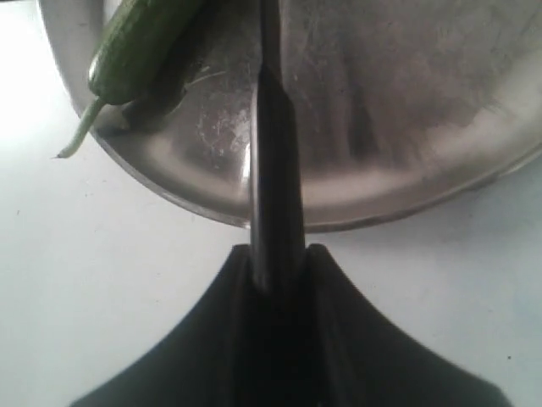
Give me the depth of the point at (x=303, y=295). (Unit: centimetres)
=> 10.1 centimetres
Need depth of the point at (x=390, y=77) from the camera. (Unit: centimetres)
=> 15.0 centimetres
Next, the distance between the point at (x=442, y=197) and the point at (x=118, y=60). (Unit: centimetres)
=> 13.5 centimetres
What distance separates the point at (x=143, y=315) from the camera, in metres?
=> 0.199 metres
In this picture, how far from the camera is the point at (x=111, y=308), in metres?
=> 0.208 metres
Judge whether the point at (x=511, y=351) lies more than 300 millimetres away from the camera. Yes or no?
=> No
